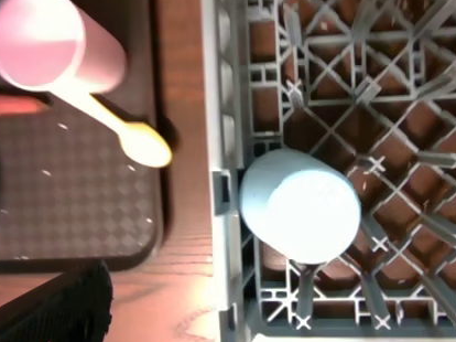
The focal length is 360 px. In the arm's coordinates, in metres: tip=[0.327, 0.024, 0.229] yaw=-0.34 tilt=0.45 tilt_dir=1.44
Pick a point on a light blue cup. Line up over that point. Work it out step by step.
Light blue cup: at (299, 200)
Going straight down, the gripper lands at: (299, 219)
Offset right in the image ≈ 0.000 m
Offset up in the image ≈ 0.012 m
Image right, in the arm's axes = (cos(yaw), sin(yaw)) = (cos(-0.34), sin(-0.34)) = (0.943, -0.333)
Image up, in the arm's axes = (-sin(yaw), cos(yaw)) = (0.333, 0.943)
Move = offset right × image right + offset up × image up = 0.000 × (0.943, -0.333) + 0.012 × (0.333, 0.943) = (0.004, 0.011) m
Goal = tip + move = (0.327, 0.024) + (0.004, 0.011) = (0.331, 0.035) m
Distance to move = √(0.004² + 0.011²) = 0.012 m
Lined up before moving (within 0.02 m)? 0.012 < 0.02, so yes
